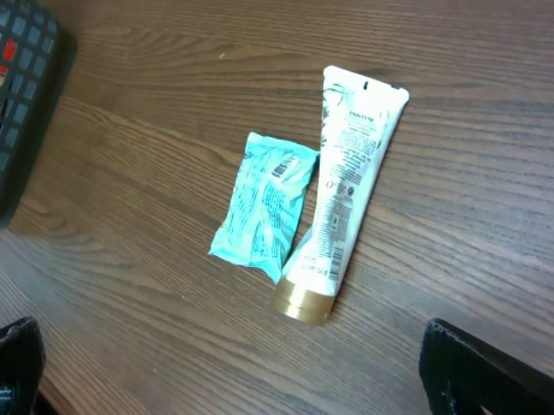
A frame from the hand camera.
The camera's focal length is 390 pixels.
Prompt: If the teal packet at (255, 233) were moved to the other side of the white tube at (365, 102), which way would it travel in the picture, left or right?
Response: right

Prompt: If crop_x is updated from the white tube at (365, 102)'s center x to the teal packet at (255, 233)'s center x, does the crop move toward the right or left?
Response: left

